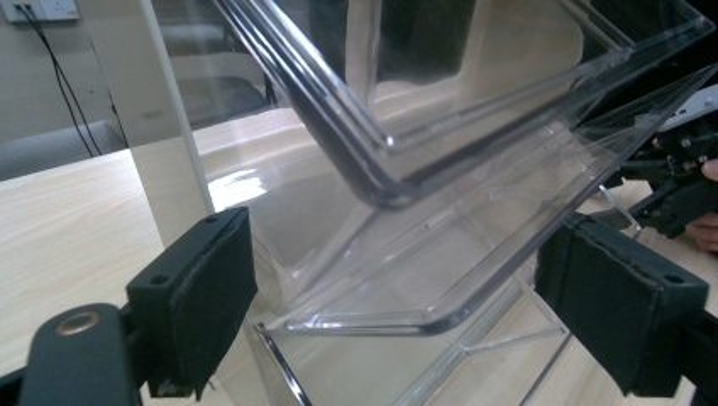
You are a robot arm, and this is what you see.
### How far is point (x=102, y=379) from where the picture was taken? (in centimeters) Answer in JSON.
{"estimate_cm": 4.9}

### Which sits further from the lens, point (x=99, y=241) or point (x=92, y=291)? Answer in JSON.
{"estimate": "point (x=99, y=241)"}

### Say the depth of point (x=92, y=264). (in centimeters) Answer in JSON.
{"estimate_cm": 29.8}

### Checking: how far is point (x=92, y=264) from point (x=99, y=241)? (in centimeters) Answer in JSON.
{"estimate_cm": 3.0}

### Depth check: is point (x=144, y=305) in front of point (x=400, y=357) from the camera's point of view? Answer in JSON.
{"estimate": true}

